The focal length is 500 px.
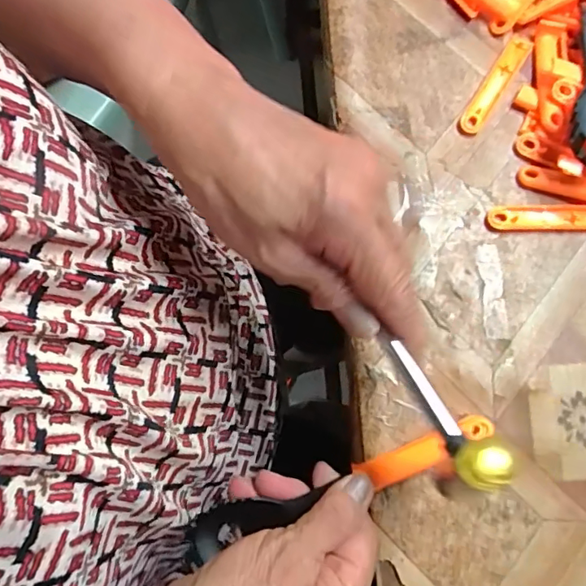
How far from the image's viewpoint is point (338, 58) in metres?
0.33

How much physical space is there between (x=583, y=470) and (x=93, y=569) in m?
0.25

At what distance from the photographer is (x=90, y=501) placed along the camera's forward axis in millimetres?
212

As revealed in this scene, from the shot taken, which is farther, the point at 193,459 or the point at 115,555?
the point at 193,459

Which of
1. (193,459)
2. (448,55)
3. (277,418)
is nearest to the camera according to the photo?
(193,459)

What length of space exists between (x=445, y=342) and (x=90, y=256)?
19.1 cm

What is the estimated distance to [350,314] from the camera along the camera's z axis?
227 millimetres

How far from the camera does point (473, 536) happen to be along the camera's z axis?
26.0cm

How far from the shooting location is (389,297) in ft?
0.71

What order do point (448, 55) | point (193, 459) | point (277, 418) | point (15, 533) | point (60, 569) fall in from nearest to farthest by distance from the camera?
point (15, 533)
point (60, 569)
point (193, 459)
point (448, 55)
point (277, 418)

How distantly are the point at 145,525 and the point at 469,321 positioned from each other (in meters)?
0.21

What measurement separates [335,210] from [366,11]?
0.21 metres

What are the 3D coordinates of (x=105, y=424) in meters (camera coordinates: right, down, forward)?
(-0.081, 0.057, 0.218)

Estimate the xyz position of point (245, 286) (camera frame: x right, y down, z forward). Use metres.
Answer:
(-0.036, -0.004, 0.390)

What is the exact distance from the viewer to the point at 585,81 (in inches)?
11.80

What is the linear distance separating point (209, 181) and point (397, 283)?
8.9cm

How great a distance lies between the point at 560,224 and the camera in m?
0.30

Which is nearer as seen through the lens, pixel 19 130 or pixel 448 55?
pixel 19 130

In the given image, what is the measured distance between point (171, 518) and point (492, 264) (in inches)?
9.13

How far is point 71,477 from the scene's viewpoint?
0.20 metres

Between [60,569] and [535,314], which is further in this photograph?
[535,314]

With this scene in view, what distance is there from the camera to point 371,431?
10.79 inches

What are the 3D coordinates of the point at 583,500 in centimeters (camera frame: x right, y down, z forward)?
(15.7, 11.2, 26.1)
